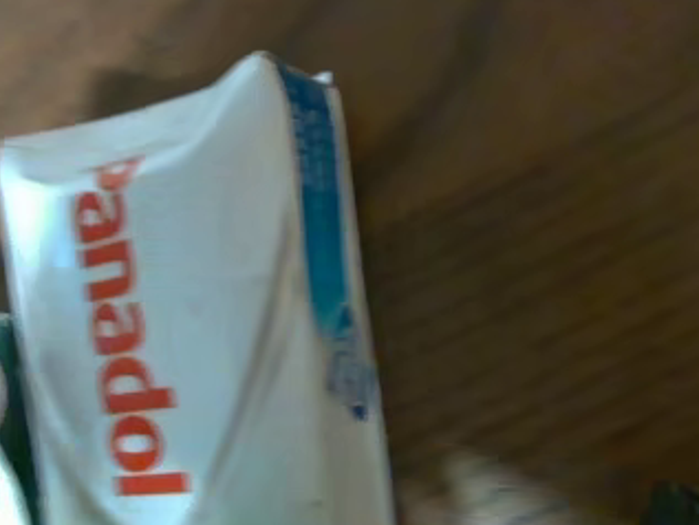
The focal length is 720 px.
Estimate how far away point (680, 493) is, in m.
0.088
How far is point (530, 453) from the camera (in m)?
0.104
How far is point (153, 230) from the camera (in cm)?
9.6
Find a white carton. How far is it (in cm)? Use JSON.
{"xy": [190, 316], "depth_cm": 9.4}
